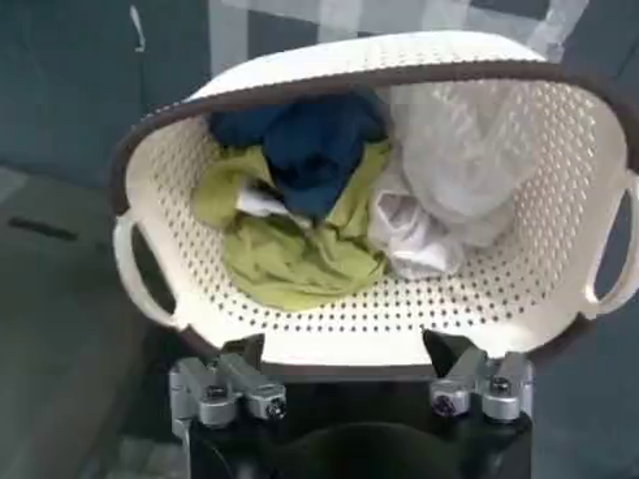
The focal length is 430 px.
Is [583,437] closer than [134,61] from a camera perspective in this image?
No

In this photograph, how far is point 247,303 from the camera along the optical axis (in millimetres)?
497

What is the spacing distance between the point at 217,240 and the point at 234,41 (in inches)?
9.88

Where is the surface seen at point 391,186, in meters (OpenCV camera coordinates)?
(0.078, -0.057, 0.464)

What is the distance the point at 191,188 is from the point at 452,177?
27.4cm

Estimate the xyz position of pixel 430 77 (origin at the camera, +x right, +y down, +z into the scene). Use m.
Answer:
(0.067, -0.098, 0.259)

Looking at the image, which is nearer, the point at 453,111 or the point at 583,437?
the point at 453,111

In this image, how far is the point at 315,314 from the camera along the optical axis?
504 mm

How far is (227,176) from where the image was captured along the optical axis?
0.471 meters

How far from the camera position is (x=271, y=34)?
1.732ft

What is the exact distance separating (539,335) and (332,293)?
0.725 feet

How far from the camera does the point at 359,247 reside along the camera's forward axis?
499 millimetres

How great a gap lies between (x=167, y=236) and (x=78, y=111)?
0.977 feet

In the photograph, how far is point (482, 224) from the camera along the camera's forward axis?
0.472 metres

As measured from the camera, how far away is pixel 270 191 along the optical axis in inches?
18.65

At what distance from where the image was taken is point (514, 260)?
46.8cm

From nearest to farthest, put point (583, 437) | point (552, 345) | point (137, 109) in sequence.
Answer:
point (552, 345) → point (137, 109) → point (583, 437)

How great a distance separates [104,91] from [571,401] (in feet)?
3.310

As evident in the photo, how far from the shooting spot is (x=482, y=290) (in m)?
0.481

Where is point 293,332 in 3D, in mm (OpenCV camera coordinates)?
(-30, 106, 491)

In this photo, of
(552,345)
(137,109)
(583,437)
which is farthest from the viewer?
(583,437)

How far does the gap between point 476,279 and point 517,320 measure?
6.5 centimetres

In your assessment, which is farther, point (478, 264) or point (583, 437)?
point (583, 437)
